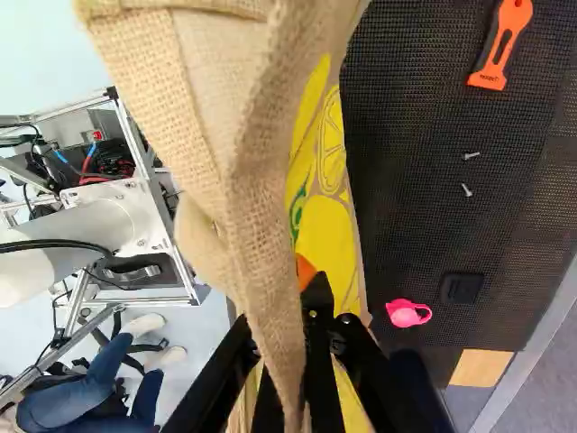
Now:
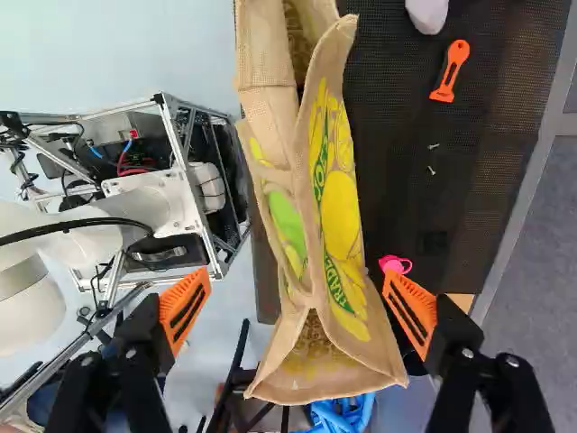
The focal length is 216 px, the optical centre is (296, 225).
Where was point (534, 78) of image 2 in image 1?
out of view
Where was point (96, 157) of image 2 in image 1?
[61, 162]
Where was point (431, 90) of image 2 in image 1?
[470, 72]
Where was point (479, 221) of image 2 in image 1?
[530, 261]
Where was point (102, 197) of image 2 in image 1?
[60, 209]
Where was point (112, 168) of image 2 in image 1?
[75, 175]
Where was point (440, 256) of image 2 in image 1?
[471, 304]
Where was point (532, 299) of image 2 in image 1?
out of view
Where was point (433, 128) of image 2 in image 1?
[471, 130]
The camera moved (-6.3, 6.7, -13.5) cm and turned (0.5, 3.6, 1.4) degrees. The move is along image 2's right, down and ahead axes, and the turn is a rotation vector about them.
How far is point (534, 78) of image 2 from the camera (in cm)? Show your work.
Match in image 1: out of view, so can't triangulate
Depth by eye ≈ 40.5 cm
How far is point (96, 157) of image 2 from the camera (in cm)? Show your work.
Match in image 1: (61, 162)
Lens distortion: too large to triangulate
Depth by eye ≈ 67.2 cm
